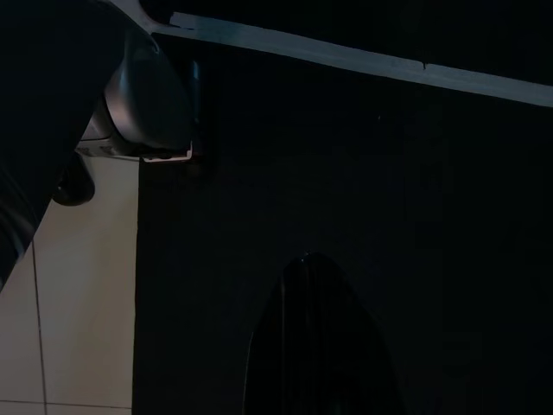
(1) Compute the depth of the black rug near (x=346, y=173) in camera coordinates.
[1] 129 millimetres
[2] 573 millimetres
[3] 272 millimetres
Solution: [2]
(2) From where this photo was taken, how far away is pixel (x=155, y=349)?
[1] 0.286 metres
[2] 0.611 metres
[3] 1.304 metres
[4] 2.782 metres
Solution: [2]
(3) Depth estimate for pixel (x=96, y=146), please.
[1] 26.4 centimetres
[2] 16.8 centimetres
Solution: [1]
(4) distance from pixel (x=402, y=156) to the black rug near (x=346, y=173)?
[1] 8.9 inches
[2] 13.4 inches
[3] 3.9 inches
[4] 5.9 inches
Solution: [3]
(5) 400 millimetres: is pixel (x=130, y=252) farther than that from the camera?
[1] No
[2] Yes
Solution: [2]
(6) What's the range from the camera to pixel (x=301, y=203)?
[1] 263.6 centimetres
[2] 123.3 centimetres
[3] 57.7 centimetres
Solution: [3]
